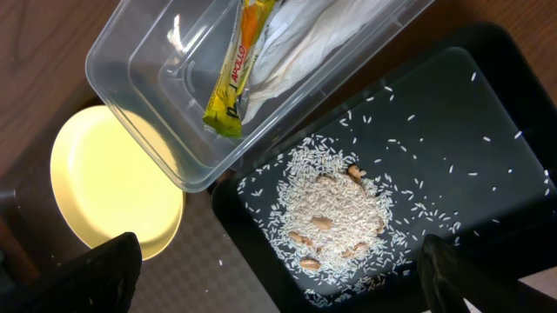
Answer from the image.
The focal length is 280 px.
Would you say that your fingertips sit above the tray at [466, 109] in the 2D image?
no
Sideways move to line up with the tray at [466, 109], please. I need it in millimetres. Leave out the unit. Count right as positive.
158
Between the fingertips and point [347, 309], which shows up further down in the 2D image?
point [347, 309]
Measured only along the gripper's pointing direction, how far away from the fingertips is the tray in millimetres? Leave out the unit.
157
